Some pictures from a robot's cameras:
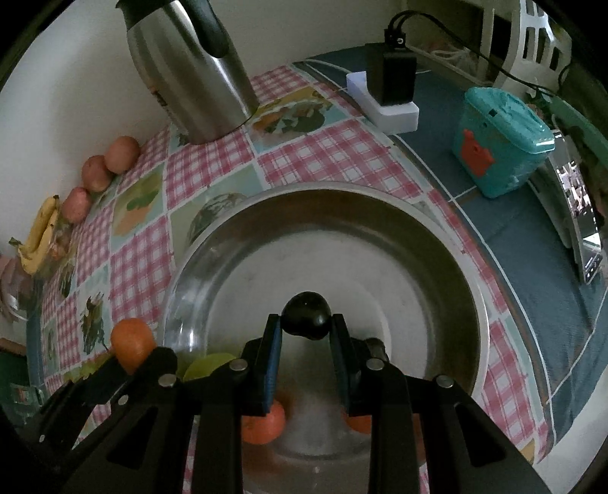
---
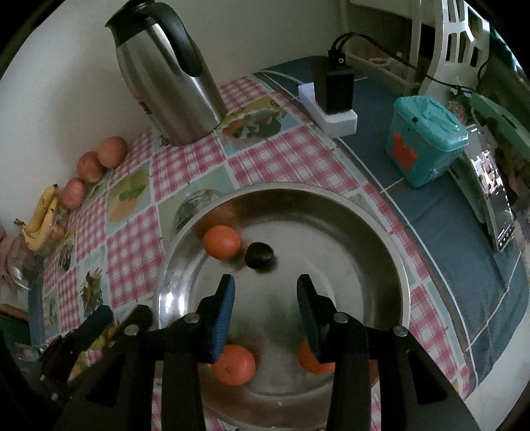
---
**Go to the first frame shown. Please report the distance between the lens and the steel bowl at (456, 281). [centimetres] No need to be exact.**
12 cm or so.

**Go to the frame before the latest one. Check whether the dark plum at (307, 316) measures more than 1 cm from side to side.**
yes

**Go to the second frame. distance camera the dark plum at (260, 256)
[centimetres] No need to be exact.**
I'd say 18 cm.

